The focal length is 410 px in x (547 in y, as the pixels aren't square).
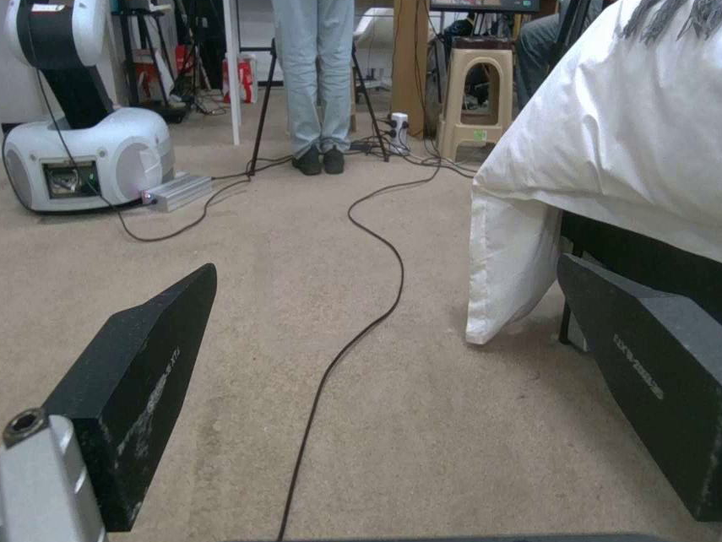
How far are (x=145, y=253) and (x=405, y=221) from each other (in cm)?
85.8

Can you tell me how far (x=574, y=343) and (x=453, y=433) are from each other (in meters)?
0.367

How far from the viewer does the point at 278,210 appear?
5.035 ft

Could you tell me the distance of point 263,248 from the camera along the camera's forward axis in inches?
50.25

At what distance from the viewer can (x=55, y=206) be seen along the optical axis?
4.730 ft

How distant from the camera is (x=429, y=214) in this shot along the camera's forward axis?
152.4 cm

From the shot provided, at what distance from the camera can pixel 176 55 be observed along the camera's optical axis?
343.5 cm

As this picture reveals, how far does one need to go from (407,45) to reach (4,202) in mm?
2099

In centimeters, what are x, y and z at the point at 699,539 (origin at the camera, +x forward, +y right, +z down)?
(57.2, 46.7, 27.8)

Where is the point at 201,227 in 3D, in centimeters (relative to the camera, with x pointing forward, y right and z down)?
(139.5, -55.1, -11.4)

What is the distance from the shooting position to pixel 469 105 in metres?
2.119

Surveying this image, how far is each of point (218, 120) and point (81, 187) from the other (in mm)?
1454

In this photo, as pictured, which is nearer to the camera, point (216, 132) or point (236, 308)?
point (236, 308)

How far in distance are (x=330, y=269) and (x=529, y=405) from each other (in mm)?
610

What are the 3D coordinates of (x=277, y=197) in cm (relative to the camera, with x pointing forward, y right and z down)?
(163.2, -33.6, -22.1)

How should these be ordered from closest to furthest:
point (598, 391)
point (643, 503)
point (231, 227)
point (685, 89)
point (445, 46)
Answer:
point (685, 89) < point (643, 503) < point (598, 391) < point (231, 227) < point (445, 46)

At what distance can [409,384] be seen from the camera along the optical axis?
81.6 centimetres

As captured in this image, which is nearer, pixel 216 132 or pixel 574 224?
pixel 574 224

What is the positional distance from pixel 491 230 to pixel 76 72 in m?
1.502

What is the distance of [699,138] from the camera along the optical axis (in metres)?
0.469

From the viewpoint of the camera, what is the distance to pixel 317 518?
23.52 inches

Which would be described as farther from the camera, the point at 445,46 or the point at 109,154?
the point at 445,46

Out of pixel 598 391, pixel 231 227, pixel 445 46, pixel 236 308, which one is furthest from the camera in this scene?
pixel 445 46
